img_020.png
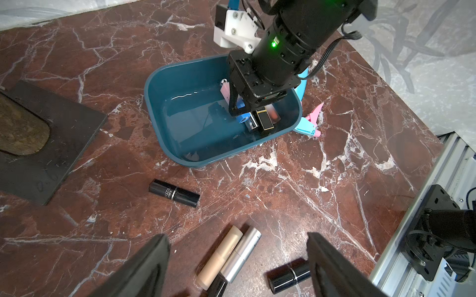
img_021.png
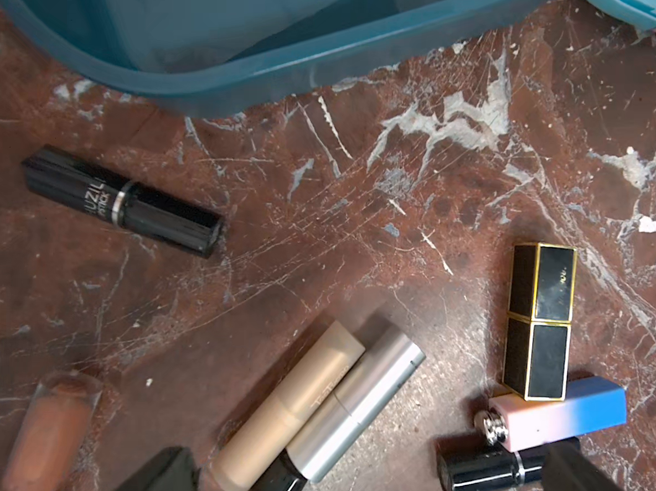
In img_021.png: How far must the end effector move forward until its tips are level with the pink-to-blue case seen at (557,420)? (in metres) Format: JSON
{"answer_m": 0.072}
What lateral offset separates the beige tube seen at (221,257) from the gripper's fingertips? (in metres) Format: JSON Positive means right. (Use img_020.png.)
{"right_m": -0.022}
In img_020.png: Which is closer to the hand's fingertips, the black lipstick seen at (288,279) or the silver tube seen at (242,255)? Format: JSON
{"answer": "silver tube"}
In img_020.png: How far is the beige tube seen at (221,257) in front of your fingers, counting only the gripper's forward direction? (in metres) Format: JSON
{"answer_m": 0.085}
